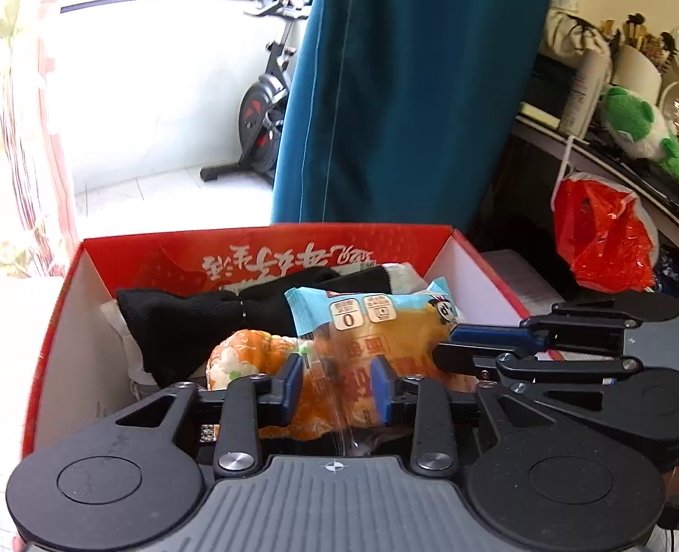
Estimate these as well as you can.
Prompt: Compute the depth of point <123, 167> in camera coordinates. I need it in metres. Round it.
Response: Approx. 1.5 meters

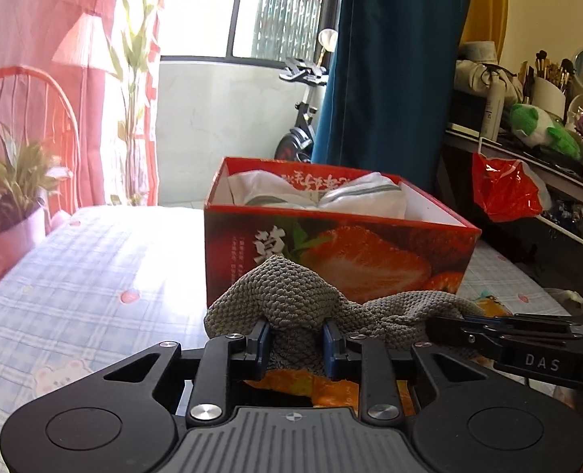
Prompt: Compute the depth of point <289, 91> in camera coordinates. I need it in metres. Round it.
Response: Approx. 2.1 meters

